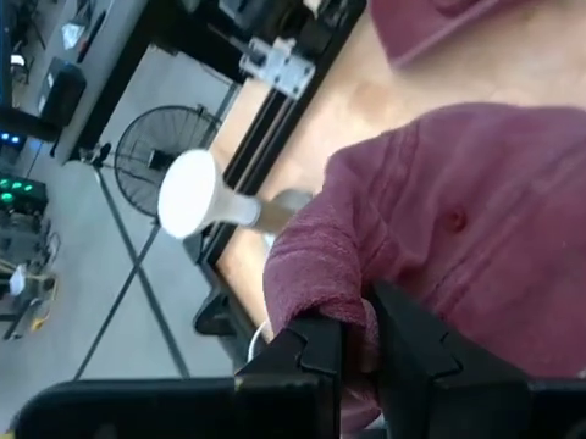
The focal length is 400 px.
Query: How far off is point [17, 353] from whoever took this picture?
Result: 3970 mm.
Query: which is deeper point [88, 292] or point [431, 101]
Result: Point [88, 292].
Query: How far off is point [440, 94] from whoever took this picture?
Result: 418 mm.
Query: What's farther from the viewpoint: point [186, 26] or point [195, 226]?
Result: Point [186, 26].
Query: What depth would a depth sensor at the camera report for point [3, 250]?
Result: 4073 mm.
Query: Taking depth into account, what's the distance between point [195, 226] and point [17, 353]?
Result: 4600 mm.
